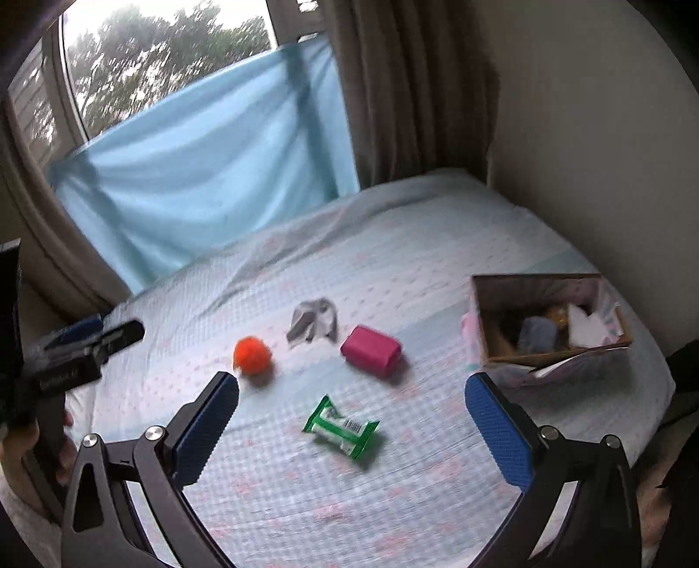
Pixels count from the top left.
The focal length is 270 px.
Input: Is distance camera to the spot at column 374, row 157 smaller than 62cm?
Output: Nope
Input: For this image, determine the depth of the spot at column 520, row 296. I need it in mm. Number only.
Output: 458
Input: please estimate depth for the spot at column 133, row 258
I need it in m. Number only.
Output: 0.90
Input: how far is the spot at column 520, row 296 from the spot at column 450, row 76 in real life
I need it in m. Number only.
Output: 0.85
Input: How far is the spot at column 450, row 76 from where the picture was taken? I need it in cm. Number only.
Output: 69
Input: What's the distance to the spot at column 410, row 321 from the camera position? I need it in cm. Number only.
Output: 55
